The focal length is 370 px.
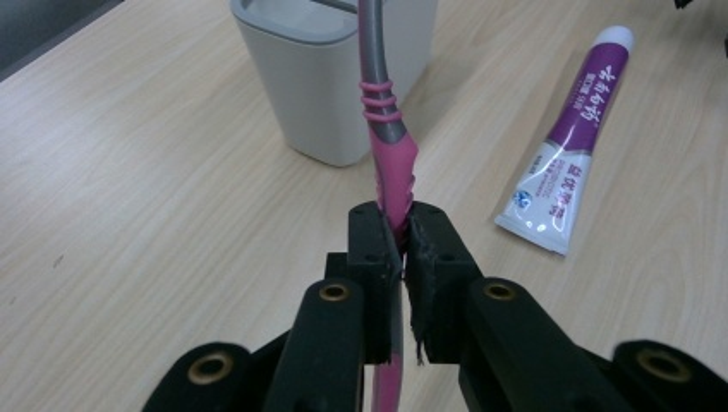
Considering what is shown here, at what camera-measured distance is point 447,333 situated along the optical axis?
2.99 inches

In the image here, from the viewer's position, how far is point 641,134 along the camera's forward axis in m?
0.279

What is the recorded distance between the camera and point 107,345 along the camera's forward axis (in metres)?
0.221

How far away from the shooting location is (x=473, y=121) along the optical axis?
0.293 metres

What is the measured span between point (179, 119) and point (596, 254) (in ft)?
1.072

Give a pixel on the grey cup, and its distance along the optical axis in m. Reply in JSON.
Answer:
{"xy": [327, 78], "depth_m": 0.197}

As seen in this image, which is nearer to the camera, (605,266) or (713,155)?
(605,266)

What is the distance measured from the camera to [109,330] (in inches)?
8.89

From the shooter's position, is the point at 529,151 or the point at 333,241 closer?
the point at 333,241

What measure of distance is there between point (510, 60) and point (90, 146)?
1.179 ft

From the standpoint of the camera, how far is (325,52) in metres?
0.182

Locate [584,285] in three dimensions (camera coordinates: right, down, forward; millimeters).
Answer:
(134, 49, 226)

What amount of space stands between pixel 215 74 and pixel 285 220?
0.554 ft

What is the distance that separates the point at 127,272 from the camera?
0.800ft

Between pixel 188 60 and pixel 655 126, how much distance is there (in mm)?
398

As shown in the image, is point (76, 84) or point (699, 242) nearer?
point (699, 242)

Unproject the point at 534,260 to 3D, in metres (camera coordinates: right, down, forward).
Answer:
(0.108, 0.034, 0.235)

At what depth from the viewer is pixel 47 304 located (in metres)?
0.235
